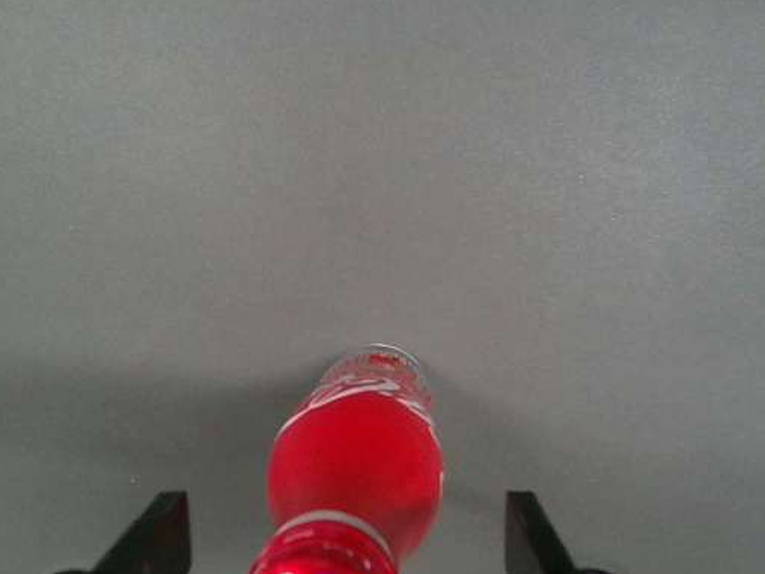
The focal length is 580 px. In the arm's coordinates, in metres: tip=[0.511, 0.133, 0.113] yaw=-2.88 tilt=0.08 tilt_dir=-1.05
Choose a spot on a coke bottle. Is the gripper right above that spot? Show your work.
Coke bottle: pixel (356, 472)
Spot straight below the gripper: (341, 505)
Gap right in the picture ≈ 0.005 m
Gap up in the picture ≈ 0.012 m
Picture right, in the arm's axes = (cos(yaw), sin(yaw)) = (cos(-2.88), sin(-2.88)) = (-0.966, -0.259)
Picture up, in the arm's axes = (-sin(yaw), cos(yaw)) = (0.259, -0.966)
Move = gap right × picture right + gap up × picture up = 0.005 × (-0.966, -0.259) + 0.012 × (0.259, -0.966) = (-0.002, -0.013) m
New position = tip + move = (0.511, 0.133) + (-0.002, -0.013) = (0.509, 0.120) m
Length of the move = √((-0.002)² + (-0.013)²) = 0.013 m
Lined up (within 0.02 m)? 0.013 < 0.02, so yes
